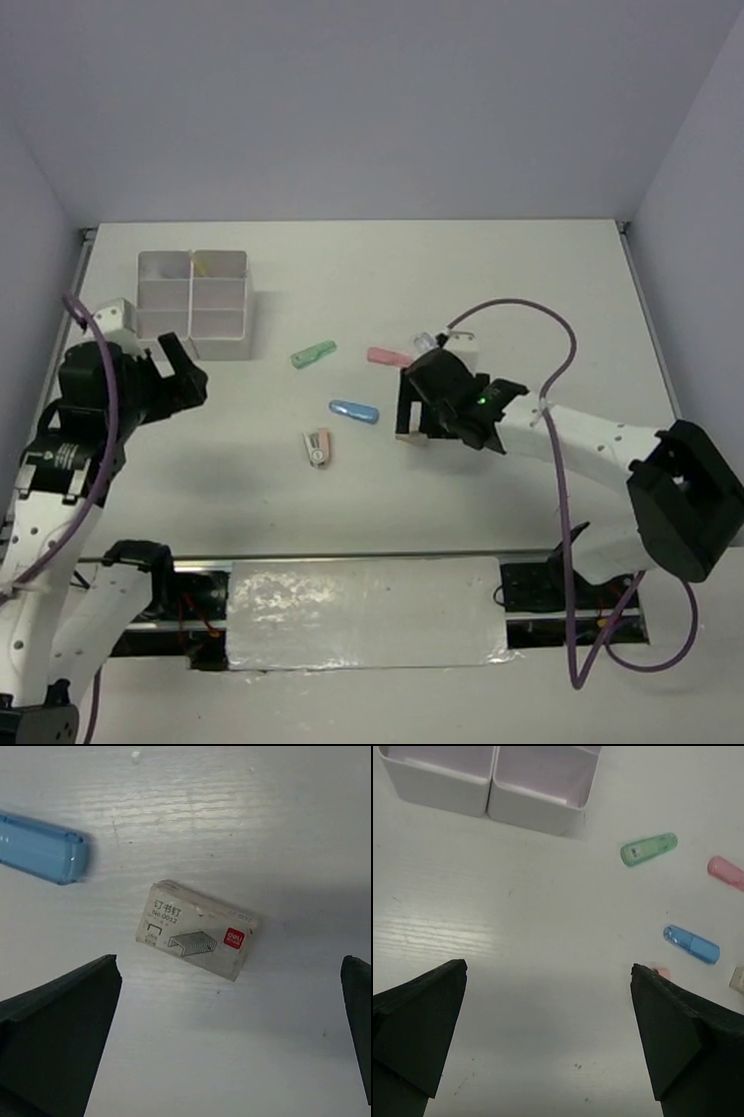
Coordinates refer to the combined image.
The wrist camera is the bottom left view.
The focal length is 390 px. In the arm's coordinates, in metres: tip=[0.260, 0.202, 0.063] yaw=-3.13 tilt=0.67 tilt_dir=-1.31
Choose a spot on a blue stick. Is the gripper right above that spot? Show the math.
Blue stick: pixel (9, 843)
Where the gripper would land: (245, 943)
Error right in the picture ≈ -0.118 m
Error up in the picture ≈ 0.044 m
Picture right, in the arm's axes = (cos(yaw), sin(yaw)) = (cos(-3.13), sin(-3.13)) = (-1.000, -0.012)
Picture up, in the arm's axes = (-sin(yaw), cos(yaw)) = (0.012, -1.000)
Move = error right × picture right + error up × picture up = -0.118 × (-1.000, -0.012) + 0.044 × (0.012, -1.000) = (0.119, -0.043) m
New position = tip + move = (0.260, 0.202) + (0.119, -0.043) = (0.379, 0.159) m
Distance to move = √(0.119² + (-0.043)²) = 0.127 m
Lined up (within 0.02 m)? 0.127 ≥ 0.02, so no
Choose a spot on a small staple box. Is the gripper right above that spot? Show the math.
Small staple box: pixel (198, 929)
Where the gripper would land: (245, 943)
Error right in the picture ≈ -0.022 m
Error up in the picture ≈ 0.005 m
Picture right, in the arm's axes = (cos(yaw), sin(yaw)) = (cos(-3.13), sin(-3.13)) = (-1.000, -0.012)
Picture up, in the arm's axes = (-sin(yaw), cos(yaw)) = (0.012, -1.000)
Move = error right × picture right + error up × picture up = -0.022 × (-1.000, -0.012) + 0.005 × (0.012, -1.000) = (0.022, -0.005) m
New position = tip + move = (0.260, 0.202) + (0.022, -0.005) = (0.282, 0.197) m
Distance to move = √(0.022² + (-0.005)²) = 0.023 m
Lined up (within 0.02 m)? 0.023 ≥ 0.02, so no
